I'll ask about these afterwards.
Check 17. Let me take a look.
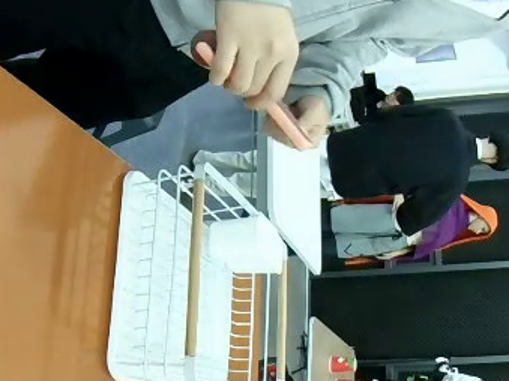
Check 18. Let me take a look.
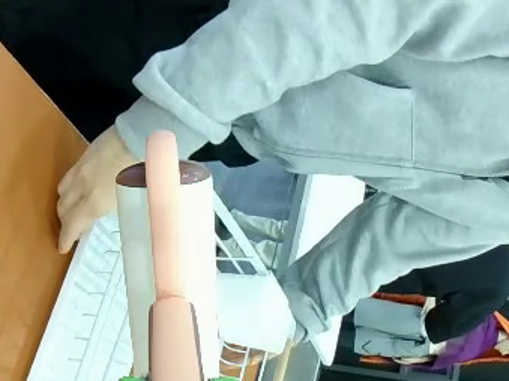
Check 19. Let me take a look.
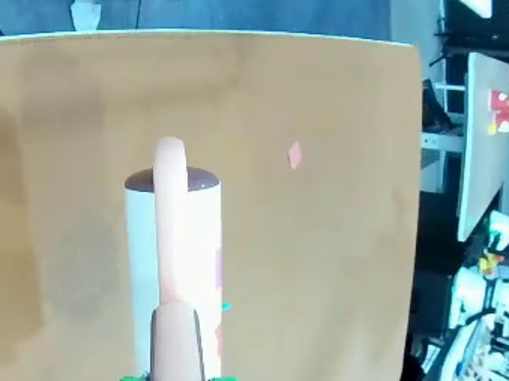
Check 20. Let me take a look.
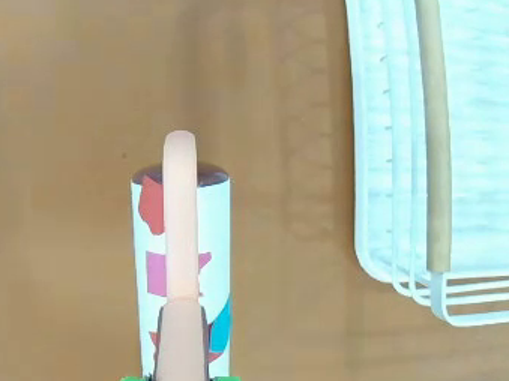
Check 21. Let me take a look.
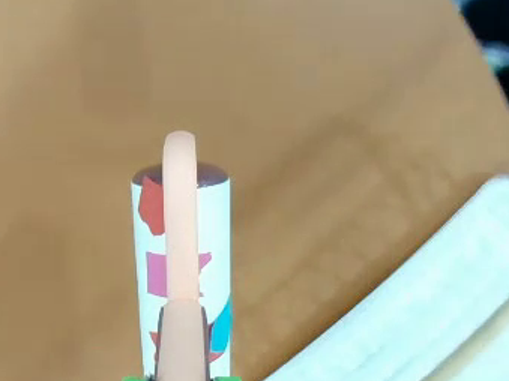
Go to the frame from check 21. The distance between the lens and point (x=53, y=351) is 0.4 m.
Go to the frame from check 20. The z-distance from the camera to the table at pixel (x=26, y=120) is 0.4 m.
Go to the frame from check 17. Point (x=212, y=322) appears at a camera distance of 1.0 m.
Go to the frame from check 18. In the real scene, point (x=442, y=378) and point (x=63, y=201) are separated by 4.8 m, point to point.
